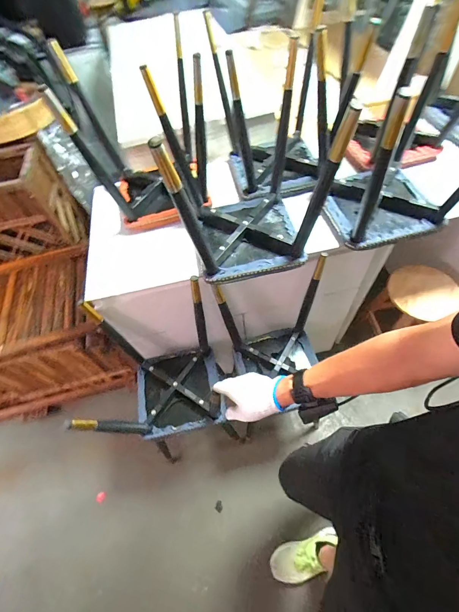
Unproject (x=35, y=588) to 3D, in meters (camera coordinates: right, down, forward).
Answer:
(-0.805, 1.176, 1.228)

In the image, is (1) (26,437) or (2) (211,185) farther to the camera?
(1) (26,437)

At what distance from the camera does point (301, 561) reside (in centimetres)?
105.6

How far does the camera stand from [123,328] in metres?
1.021

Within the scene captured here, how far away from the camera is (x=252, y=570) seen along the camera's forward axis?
3.832ft

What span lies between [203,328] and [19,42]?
7.790ft

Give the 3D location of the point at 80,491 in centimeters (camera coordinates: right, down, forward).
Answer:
(-68.4, 85.4, 135.6)

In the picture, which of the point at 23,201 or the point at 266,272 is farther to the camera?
the point at 23,201

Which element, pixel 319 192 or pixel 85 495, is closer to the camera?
pixel 319 192

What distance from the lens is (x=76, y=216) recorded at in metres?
1.494

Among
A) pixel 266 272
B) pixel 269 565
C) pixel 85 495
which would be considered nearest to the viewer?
pixel 266 272

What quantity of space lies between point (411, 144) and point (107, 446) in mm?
1706

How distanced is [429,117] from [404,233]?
1.379 feet

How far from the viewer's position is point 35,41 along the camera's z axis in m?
1.926

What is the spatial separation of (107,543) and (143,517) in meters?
0.188

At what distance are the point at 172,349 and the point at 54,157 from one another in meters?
1.131

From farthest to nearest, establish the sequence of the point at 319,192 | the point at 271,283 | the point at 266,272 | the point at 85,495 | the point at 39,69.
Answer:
the point at 39,69
the point at 85,495
the point at 271,283
the point at 266,272
the point at 319,192

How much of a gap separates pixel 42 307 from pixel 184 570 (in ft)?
3.933

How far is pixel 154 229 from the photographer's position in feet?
3.189

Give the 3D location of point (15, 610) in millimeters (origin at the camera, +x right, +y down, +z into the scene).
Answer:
(-859, 1223, 1185)

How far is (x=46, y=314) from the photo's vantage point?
3.953 feet

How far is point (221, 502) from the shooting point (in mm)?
1265

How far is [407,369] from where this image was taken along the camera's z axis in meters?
0.389
